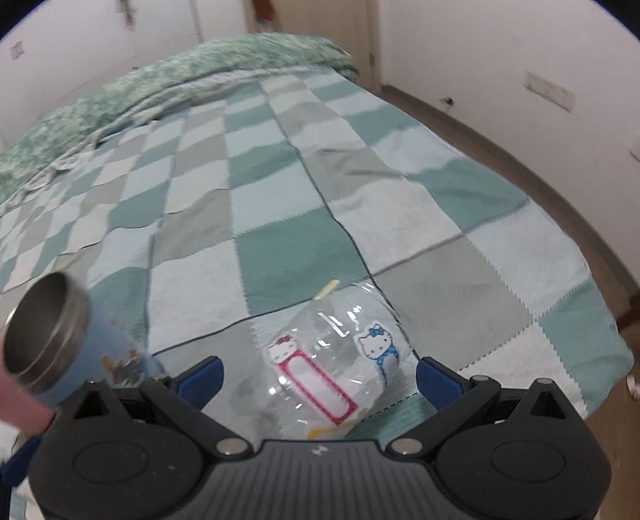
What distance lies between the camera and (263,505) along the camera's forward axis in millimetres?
39

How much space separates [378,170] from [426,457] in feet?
1.019

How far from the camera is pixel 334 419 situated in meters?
0.120

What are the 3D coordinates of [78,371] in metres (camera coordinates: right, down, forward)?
(-0.126, 0.043, 0.110)

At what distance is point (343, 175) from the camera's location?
0.315m

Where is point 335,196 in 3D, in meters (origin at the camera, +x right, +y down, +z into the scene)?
(0.012, -0.095, 0.294)

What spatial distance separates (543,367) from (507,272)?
8.3 cm

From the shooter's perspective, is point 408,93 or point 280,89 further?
point 408,93

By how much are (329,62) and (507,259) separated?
0.814 m

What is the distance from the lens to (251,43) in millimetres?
678

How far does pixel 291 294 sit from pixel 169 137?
52.8cm

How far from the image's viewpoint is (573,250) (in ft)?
0.668

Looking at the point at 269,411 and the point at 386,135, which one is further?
the point at 386,135

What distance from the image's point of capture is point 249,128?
1.484 ft

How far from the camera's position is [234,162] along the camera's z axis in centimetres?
38.2

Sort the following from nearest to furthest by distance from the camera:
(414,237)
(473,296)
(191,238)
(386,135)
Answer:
(473,296) → (414,237) → (191,238) → (386,135)

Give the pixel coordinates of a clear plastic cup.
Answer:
[332, 360]

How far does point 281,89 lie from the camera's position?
0.569 meters
